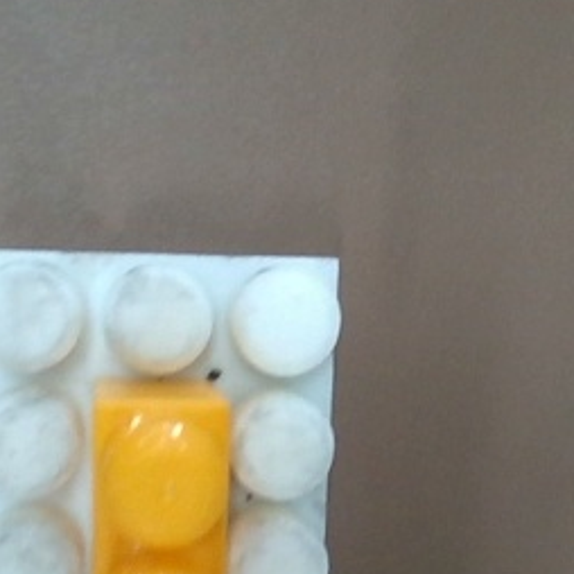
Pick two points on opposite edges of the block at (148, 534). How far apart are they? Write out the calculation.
True size: about 2.9 cm
Edge pixels: (96, 534), (227, 534)
Size in the image = 227 - 96 = 131 px
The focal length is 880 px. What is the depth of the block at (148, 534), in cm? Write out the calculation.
Depth = focal length * true size / size in the image = 880 * 2.9 / 131 = 19.5 cm
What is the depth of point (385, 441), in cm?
24.7
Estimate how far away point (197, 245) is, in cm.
23.5
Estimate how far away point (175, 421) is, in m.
0.182
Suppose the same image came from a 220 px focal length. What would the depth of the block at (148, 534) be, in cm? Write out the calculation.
Depth = focal length * true size / size in the image = 220 * 2.9 / 131 = 4.9 cm
